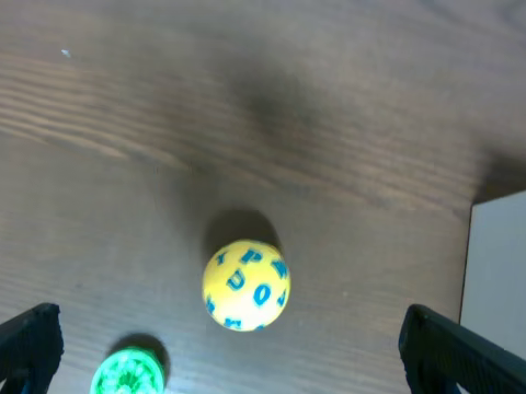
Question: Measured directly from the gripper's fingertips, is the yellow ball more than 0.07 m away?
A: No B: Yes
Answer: B

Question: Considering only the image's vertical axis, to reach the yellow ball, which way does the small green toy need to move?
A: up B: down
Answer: A

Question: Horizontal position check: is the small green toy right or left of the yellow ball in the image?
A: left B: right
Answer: A

